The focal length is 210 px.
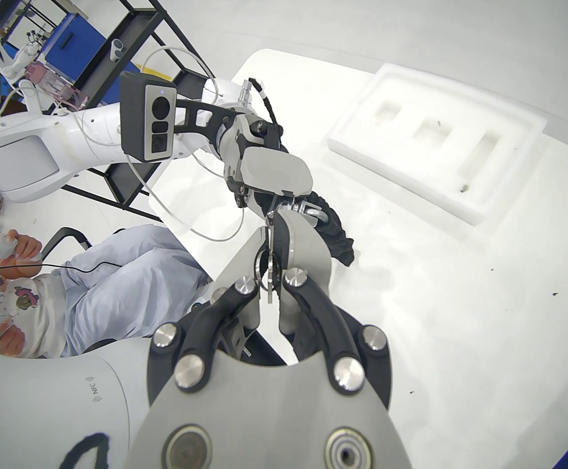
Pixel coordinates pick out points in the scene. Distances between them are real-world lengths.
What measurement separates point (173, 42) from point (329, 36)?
1504 mm

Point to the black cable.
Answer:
(333, 232)

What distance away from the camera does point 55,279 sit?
27.29 inches

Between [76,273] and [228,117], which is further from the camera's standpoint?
[76,273]

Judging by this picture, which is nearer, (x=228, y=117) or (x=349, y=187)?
(x=228, y=117)

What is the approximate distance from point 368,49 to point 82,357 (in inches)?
66.08

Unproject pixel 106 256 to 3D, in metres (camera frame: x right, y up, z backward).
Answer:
(-0.608, -0.113, -0.737)

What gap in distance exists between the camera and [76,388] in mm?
257

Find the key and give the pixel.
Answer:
[270,262]

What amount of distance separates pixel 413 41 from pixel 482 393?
1531 mm

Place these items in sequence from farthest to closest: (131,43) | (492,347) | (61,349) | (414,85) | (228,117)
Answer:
1. (131,43)
2. (61,349)
3. (414,85)
4. (492,347)
5. (228,117)

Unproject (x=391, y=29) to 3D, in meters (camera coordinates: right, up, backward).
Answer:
(0.660, 1.118, -1.112)

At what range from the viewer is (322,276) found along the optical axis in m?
0.095

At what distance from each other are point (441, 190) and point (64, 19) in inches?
89.68

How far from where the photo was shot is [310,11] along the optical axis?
53.70 inches

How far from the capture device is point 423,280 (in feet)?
1.119

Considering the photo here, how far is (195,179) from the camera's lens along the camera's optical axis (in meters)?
0.579

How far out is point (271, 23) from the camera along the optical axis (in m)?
1.471

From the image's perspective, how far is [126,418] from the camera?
268 mm
